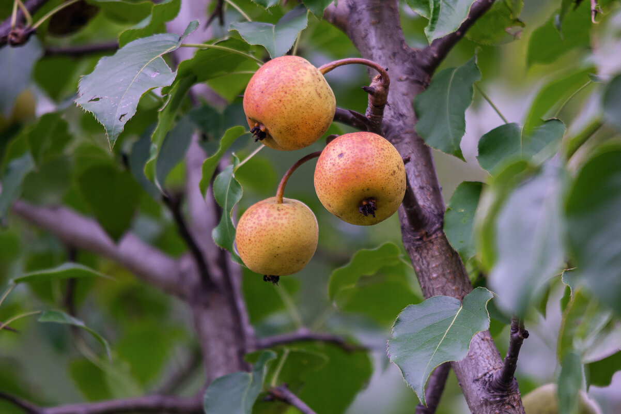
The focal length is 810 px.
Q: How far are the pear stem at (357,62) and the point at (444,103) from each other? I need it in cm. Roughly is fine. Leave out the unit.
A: 7
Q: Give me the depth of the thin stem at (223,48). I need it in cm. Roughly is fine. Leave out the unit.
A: 40
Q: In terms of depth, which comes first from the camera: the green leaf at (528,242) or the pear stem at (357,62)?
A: green leaf
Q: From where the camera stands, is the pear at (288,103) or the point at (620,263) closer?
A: point at (620,263)
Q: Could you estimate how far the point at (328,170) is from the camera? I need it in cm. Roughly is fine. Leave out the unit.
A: 36
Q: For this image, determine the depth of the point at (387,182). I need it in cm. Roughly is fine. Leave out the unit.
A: 35
